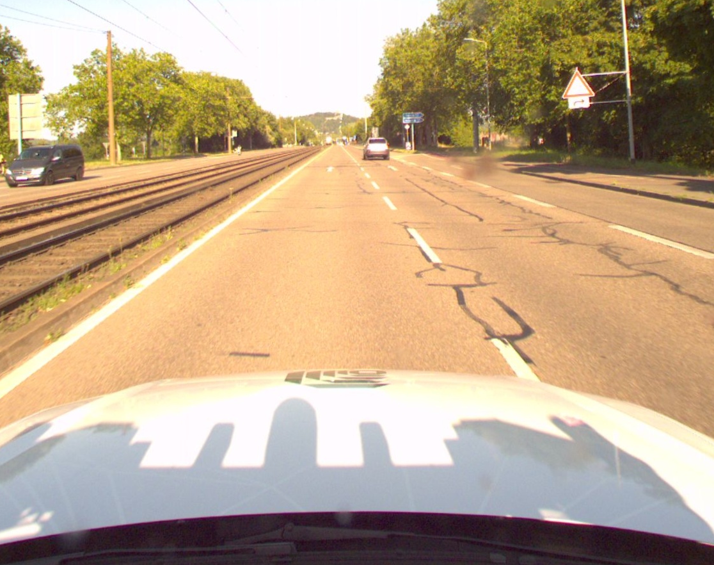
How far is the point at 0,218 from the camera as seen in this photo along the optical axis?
14.1 metres

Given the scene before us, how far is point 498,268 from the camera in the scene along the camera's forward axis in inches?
291

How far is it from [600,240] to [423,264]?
10.3 ft

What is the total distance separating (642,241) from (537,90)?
1269 inches

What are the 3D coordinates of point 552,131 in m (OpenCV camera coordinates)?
(18.18, -13.87, 57.23)

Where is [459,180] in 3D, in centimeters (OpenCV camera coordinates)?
(374, -372, 2273)

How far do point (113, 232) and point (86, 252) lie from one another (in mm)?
1941

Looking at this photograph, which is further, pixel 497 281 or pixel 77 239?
pixel 77 239

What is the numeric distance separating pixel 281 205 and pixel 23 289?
24.9ft

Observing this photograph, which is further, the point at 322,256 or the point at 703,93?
the point at 703,93

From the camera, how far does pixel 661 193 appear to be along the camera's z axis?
15320 mm

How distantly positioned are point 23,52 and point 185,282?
223ft

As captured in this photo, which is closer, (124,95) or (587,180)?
(587,180)

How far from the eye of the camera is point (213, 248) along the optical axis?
29.3 ft

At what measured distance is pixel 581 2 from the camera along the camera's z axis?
35.3 m

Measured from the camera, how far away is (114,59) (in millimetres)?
63154

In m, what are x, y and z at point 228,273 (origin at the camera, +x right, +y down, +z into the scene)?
(-1.51, -0.13, 7.35)

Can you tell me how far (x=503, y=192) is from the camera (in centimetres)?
1729

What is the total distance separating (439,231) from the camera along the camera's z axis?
1023cm

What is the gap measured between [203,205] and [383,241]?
8.72m

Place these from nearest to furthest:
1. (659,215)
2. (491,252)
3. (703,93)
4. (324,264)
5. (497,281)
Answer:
1. (497,281)
2. (324,264)
3. (491,252)
4. (659,215)
5. (703,93)

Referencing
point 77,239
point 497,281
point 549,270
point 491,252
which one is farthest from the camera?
point 77,239

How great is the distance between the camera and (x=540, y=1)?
121 feet
